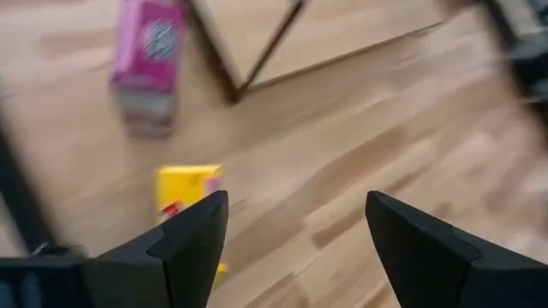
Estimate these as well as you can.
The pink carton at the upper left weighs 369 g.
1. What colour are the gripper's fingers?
Black
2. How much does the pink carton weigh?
369 g
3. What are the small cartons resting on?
They are resting on a wooden surface.
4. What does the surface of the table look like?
It has a wood grain pattern made of lighter and darker brown strips.
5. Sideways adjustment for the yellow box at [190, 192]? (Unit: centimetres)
Centering the tool tip on the yellow box at [190, 192] calls for a sideways translation of 6.6cm to the left.
